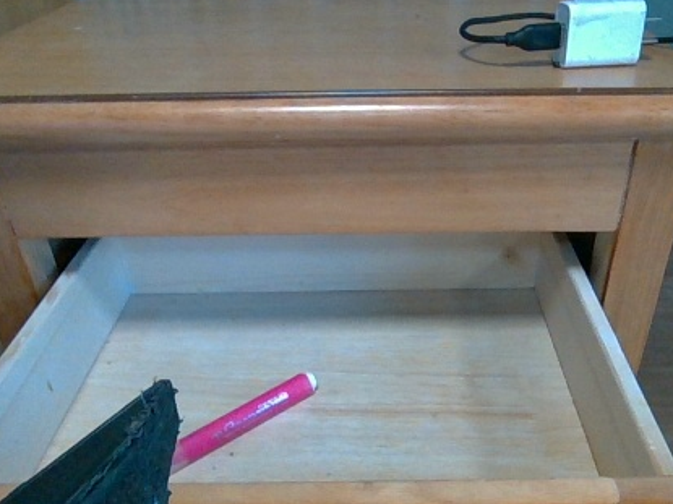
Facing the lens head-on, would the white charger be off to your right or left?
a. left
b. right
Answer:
a. left
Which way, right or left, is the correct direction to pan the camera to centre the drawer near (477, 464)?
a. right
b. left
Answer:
a. right
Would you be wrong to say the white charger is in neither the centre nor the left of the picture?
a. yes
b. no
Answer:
b. no
